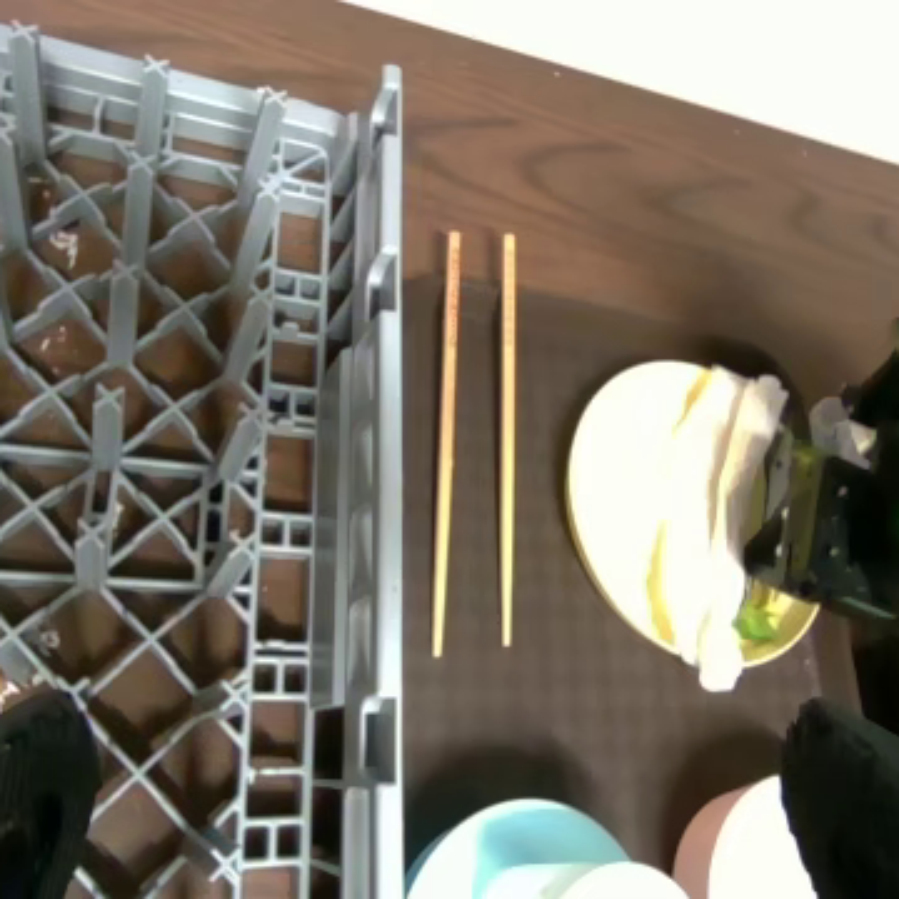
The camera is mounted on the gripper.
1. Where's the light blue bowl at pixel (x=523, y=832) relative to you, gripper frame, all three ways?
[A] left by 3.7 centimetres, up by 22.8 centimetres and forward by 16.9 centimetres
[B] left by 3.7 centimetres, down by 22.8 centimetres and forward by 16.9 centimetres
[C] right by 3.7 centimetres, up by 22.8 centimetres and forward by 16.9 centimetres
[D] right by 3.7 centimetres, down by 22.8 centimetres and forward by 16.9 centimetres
[D] right by 3.7 centimetres, down by 22.8 centimetres and forward by 16.9 centimetres
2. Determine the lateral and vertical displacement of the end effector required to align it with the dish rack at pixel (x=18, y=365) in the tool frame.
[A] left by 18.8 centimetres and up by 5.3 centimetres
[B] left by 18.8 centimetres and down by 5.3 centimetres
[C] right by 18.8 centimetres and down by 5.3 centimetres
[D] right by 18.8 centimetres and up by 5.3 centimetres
[B] left by 18.8 centimetres and down by 5.3 centimetres
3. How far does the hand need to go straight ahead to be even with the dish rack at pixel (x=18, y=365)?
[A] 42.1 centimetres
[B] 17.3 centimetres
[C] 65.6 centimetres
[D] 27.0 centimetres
[D] 27.0 centimetres
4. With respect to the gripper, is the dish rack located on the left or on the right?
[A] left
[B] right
[A] left
